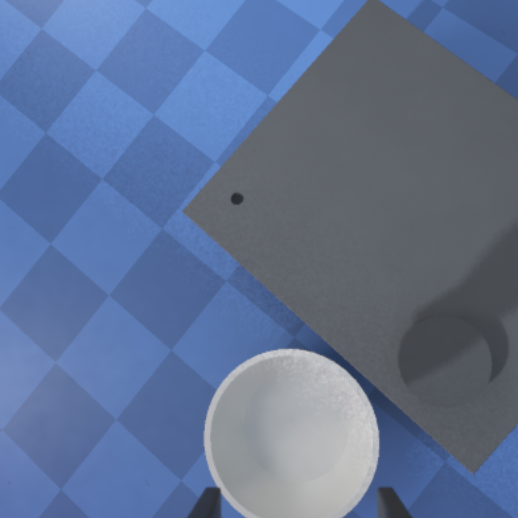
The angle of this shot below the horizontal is 77 deg.
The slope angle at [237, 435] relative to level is 45 deg.
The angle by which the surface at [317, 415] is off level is 0 deg.
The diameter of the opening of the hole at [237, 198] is 0.6 centimetres.
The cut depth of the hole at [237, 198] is 0.5 centimetres.
